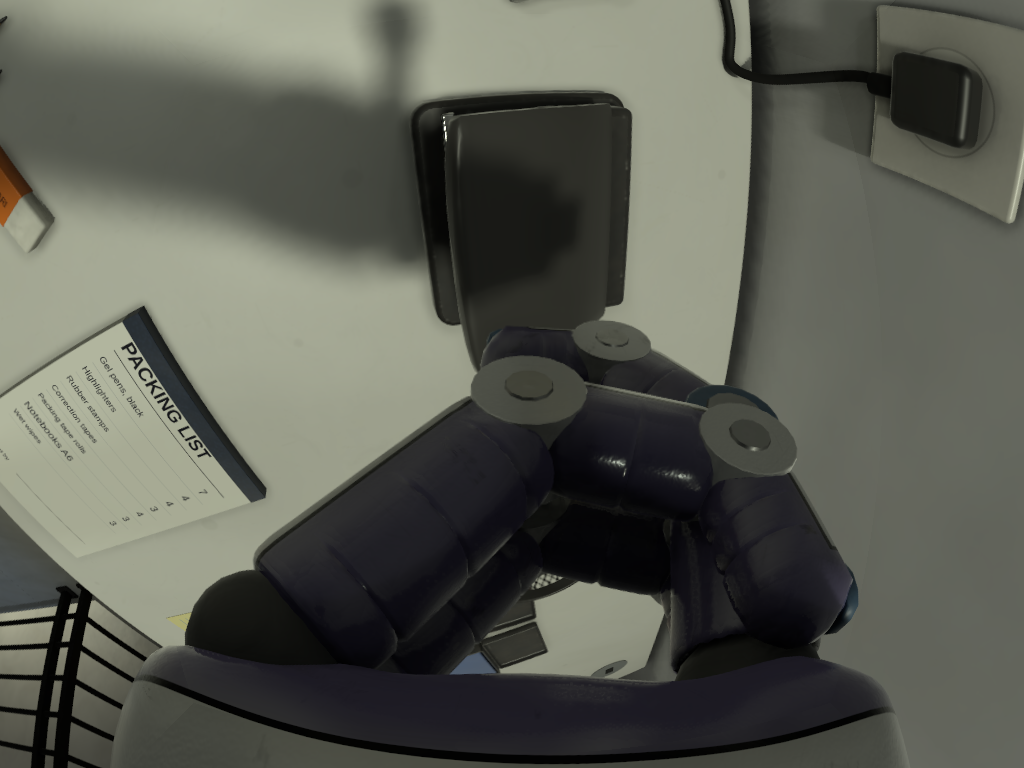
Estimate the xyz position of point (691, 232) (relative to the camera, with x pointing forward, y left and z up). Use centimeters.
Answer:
(27.3, -11.3, 9.6)

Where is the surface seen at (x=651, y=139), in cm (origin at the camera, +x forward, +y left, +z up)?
(23.0, -7.7, 13.6)

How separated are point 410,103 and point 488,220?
0.085m

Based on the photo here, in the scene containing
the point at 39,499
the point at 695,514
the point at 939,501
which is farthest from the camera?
the point at 39,499

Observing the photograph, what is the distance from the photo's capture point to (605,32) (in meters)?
0.188

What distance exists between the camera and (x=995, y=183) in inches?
4.23

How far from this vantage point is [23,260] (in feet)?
0.488

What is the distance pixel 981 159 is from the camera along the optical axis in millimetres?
110

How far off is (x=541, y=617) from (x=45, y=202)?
0.594m

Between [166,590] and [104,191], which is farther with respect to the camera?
[166,590]

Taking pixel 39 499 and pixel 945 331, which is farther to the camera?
pixel 39 499

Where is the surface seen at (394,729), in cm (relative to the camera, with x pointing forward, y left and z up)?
(2.7, 0.9, -2.5)

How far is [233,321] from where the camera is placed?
21.8 centimetres

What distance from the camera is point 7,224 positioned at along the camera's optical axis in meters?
0.128

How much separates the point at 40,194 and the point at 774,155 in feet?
1.387

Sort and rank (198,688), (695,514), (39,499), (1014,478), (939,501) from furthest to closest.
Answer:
1. (39,499)
2. (939,501)
3. (1014,478)
4. (695,514)
5. (198,688)

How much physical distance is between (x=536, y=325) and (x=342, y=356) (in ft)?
0.386

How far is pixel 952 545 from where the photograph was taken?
17.5cm

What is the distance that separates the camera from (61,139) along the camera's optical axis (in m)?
0.129

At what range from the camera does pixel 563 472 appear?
6.6 cm

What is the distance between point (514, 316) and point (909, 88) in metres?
0.199

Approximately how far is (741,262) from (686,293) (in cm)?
5.1

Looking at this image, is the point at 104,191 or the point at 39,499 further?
the point at 39,499
